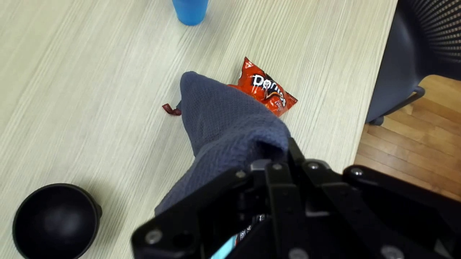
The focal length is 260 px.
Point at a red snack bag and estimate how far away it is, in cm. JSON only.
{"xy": [258, 85], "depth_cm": 46.9}
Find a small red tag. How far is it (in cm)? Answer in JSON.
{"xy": [171, 112], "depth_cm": 50.0}
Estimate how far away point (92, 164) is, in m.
0.475
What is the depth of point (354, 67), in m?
0.551
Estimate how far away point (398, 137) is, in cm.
129.8
